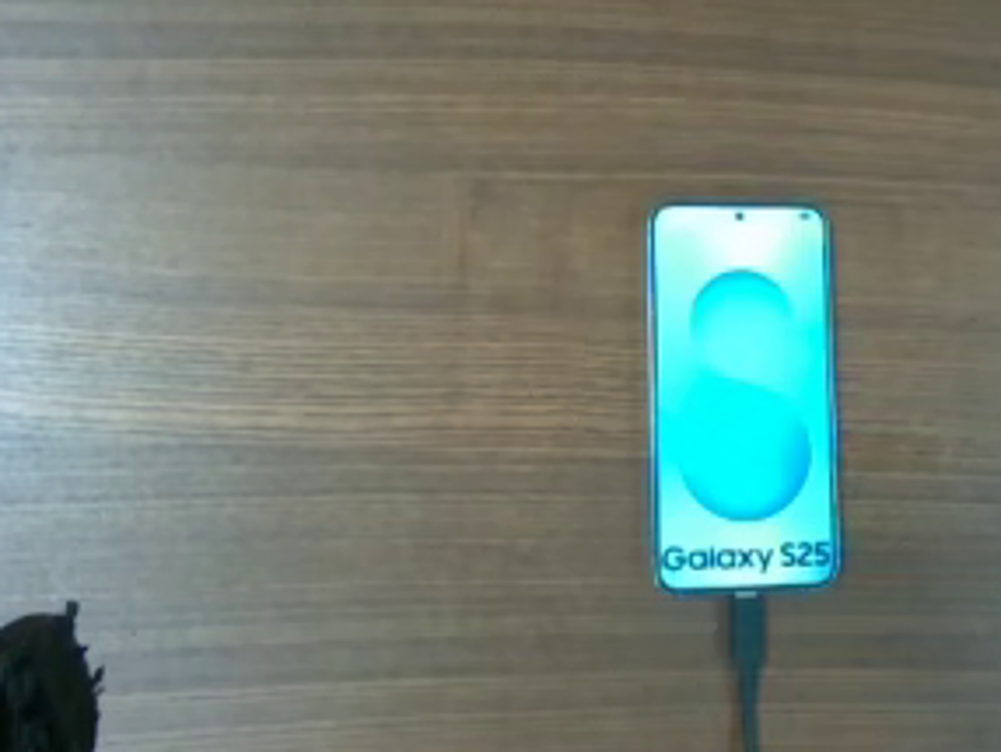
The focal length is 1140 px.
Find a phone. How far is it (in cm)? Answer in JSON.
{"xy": [736, 257], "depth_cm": 43.7}
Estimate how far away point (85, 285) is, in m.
0.41
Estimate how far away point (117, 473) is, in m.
0.40
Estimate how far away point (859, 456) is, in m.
0.44
